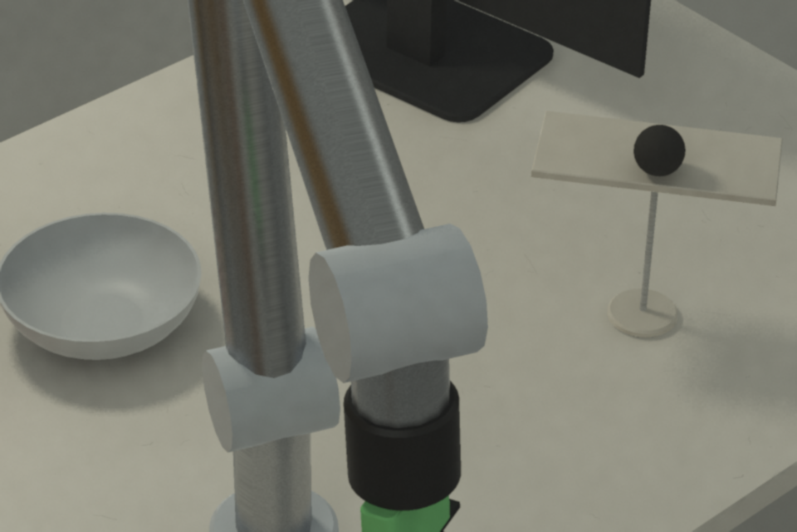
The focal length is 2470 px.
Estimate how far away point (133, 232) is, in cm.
220.5
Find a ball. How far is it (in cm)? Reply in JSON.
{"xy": [659, 150], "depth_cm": 202.1}
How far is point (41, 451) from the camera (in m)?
2.039
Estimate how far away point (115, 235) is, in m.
2.208
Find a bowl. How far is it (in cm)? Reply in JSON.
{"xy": [99, 284], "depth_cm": 220.1}
